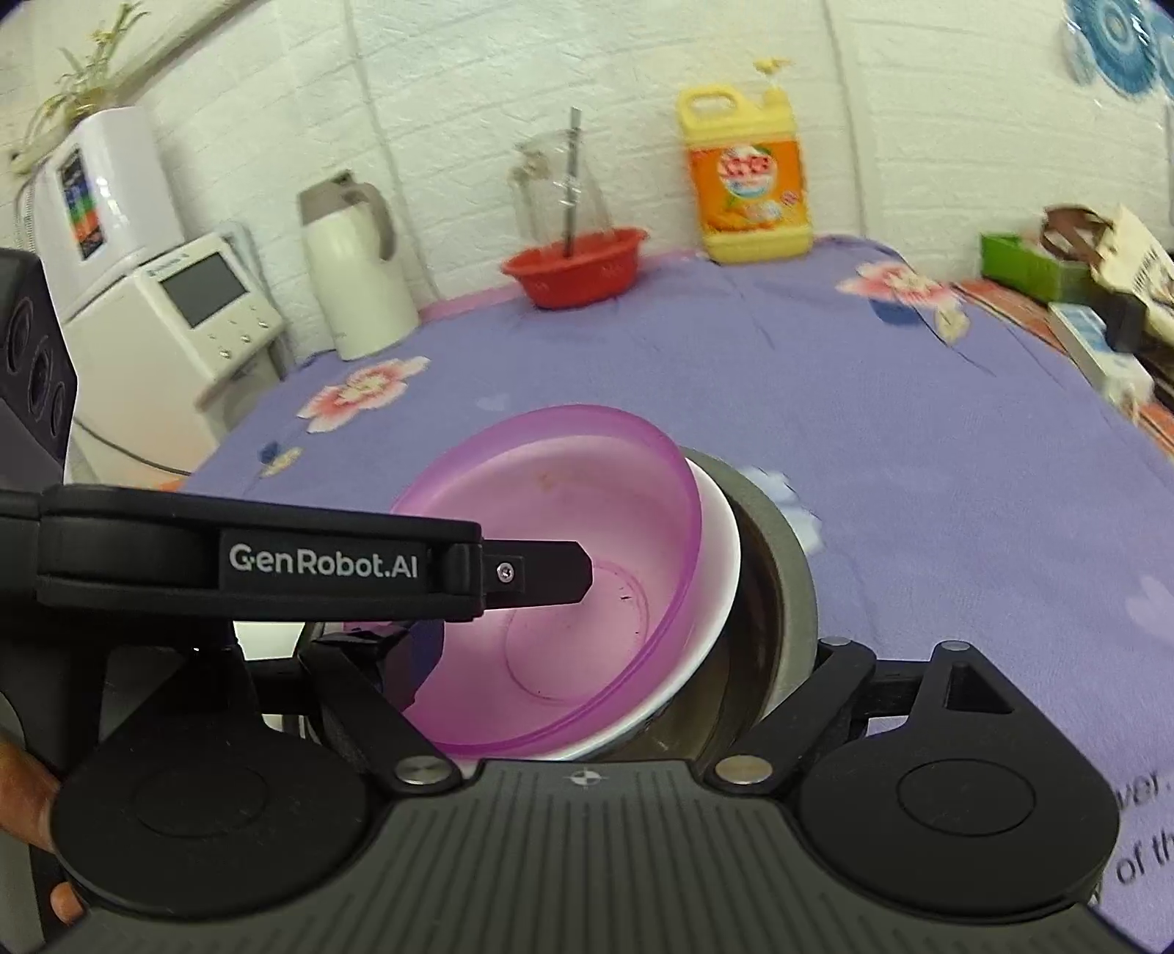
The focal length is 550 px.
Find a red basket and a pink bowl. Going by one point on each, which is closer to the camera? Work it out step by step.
Red basket: pixel (601, 269), depth ≈ 59.4 cm
Pink bowl: pixel (593, 475), depth ≈ 15.1 cm
Comparison: 15.1 < 59.4
Closer: pink bowl
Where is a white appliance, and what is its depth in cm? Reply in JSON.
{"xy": [169, 352], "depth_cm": 59.8}
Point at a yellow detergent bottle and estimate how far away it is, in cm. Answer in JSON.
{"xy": [743, 147], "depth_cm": 55.5}
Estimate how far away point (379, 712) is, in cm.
6.8
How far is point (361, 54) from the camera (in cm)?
57.4
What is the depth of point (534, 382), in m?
0.470
